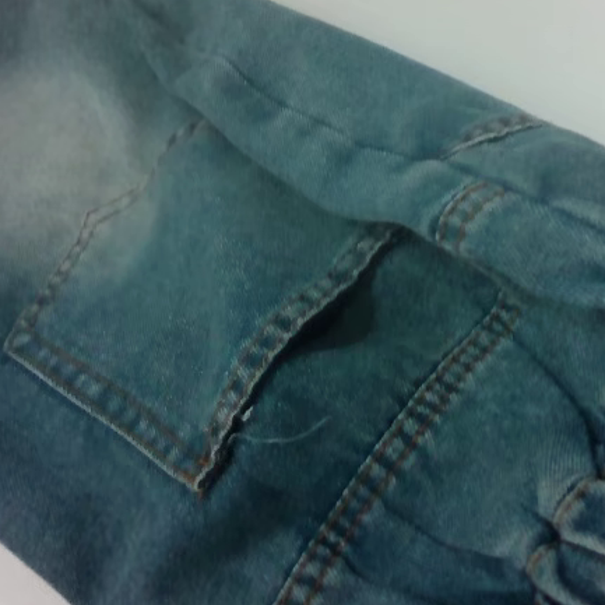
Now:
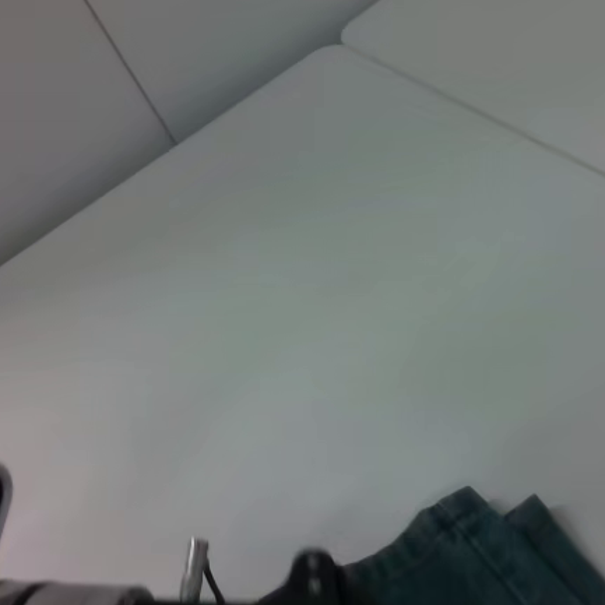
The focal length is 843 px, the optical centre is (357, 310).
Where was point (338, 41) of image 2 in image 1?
out of view
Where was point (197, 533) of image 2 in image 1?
out of view
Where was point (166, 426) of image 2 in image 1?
out of view
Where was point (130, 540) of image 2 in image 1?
out of view
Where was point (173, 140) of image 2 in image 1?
out of view
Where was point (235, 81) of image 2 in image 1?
out of view
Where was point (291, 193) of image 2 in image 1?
out of view
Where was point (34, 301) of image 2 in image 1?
out of view
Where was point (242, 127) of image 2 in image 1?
out of view
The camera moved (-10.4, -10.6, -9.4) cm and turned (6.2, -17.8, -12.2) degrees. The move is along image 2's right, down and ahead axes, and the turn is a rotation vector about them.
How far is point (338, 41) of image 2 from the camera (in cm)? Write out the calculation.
Match in image 1: out of view, so can't triangulate
Depth ≈ 92.2 cm
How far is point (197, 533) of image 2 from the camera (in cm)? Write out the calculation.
Match in image 1: out of view, so can't triangulate
Depth ≈ 52.8 cm
